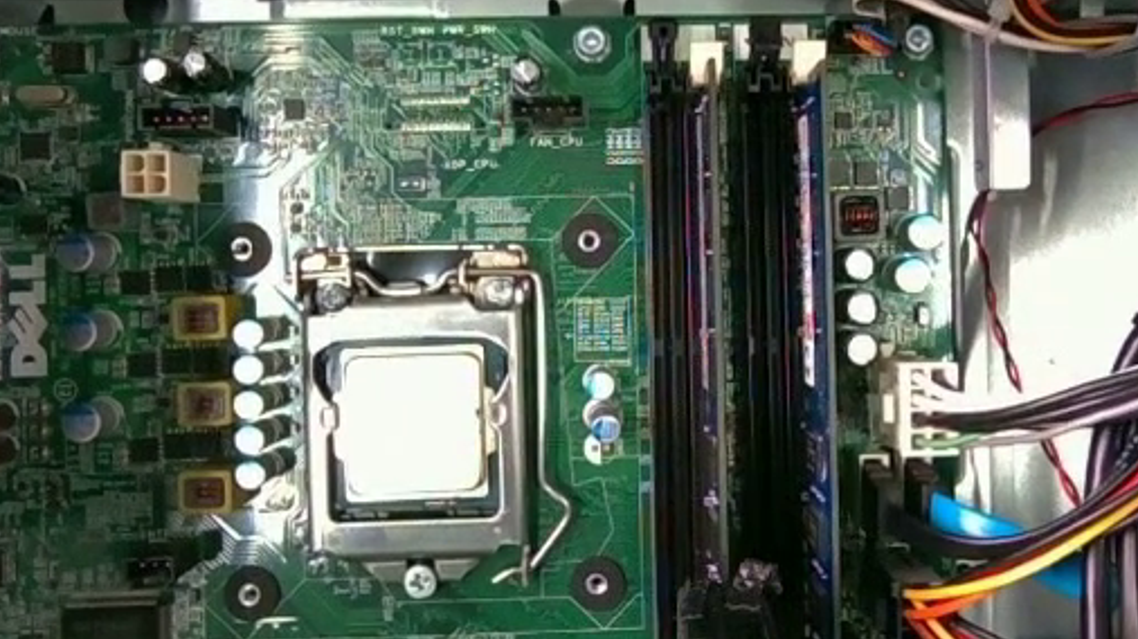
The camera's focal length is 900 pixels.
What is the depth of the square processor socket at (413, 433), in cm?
19.4
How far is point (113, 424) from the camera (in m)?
0.190
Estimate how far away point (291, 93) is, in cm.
19.4
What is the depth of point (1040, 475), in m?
0.210
